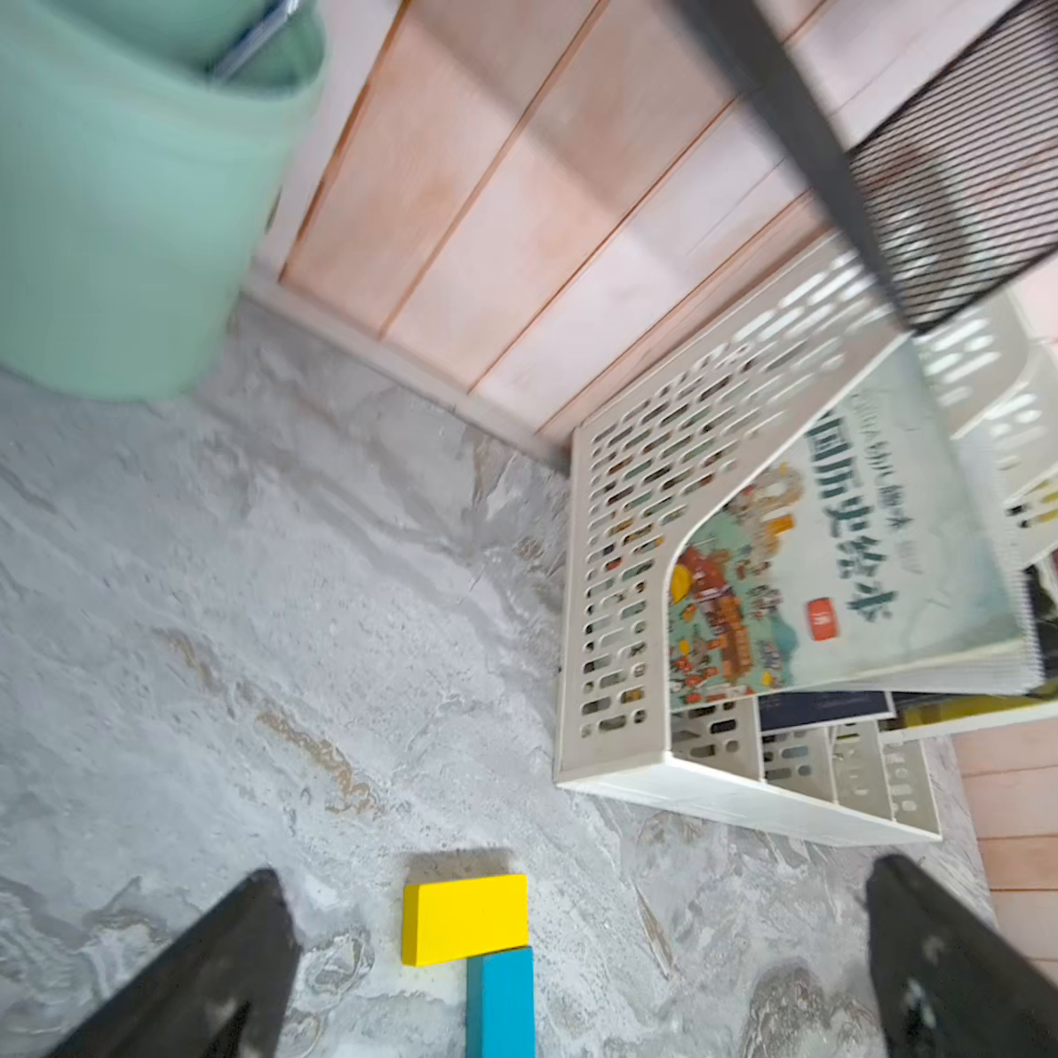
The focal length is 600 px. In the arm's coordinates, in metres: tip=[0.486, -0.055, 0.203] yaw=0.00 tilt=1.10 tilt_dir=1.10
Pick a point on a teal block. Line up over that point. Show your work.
Teal block: pixel (502, 974)
Spot straight below the gripper: (228, 865)
Offset right in the picture ≈ 0.123 m
Offset up in the picture ≈ -0.044 m
Picture right, in the arm's axes = (cos(yaw), sin(yaw)) = (cos(0.00), sin(0.00)) = (1.000, 0.000)
Picture up, in the arm's axes = (-sin(yaw), cos(yaw)) = (0.000, 1.000)
Move = offset right × picture right + offset up × picture up = 0.123 × (1.000, 0.000) + (-0.044) × (0.000, 1.000) = (0.123, -0.044) m
New position = tip + move = (0.486, -0.055) + (0.123, -0.044) = (0.609, -0.099) m
Distance to move = √(0.123² + (-0.044)²) = 0.131 m
Lined up already (within 0.02 m)? 0.131 ≥ 0.02, so no
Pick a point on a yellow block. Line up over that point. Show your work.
Yellow block: pixel (466, 919)
Spot straight below the gripper: (228, 865)
Offset right in the picture ≈ 0.102 m
Offset up in the picture ≈ -0.022 m
Picture right, in the arm's axes = (cos(yaw), sin(yaw)) = (cos(0.00), sin(0.00)) = (1.000, 0.000)
Picture up, in the arm's axes = (-sin(yaw), cos(yaw)) = (0.000, 1.000)
Move = offset right × picture right + offset up × picture up = 0.102 × (1.000, 0.000) + (-0.022) × (0.000, 1.000) = (0.102, -0.022) m
New position = tip + move = (0.486, -0.055) + (0.102, -0.022) = (0.588, -0.077) m
Distance to move = √(0.102² + (-0.022)²) = 0.104 m
Lined up already (within 0.02 m)? 0.104 ≥ 0.02, so no
